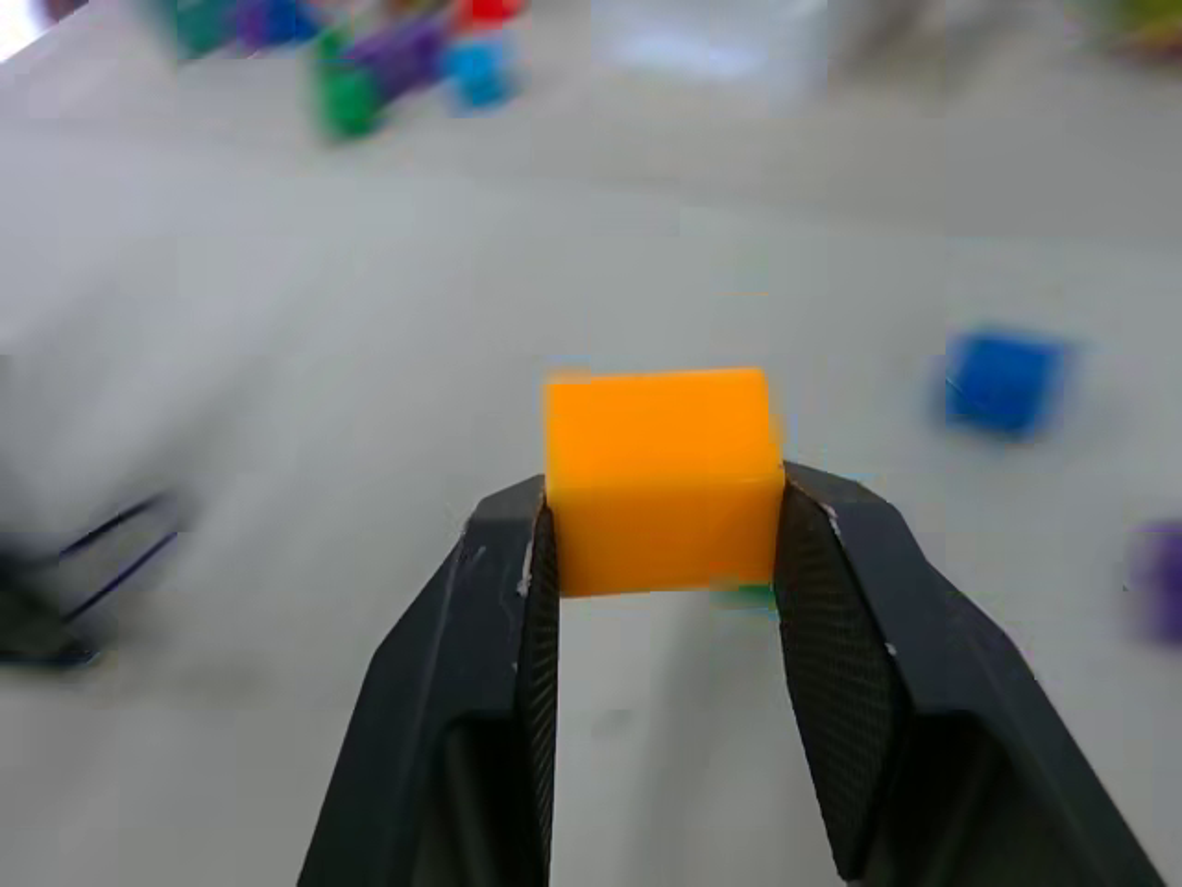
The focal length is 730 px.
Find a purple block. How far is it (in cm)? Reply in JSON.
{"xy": [1164, 573], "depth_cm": 19.2}
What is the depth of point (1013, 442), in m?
0.225
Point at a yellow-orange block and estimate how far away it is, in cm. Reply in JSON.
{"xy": [660, 477], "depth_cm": 8.7}
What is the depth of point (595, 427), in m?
0.091
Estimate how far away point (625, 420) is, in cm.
9.2
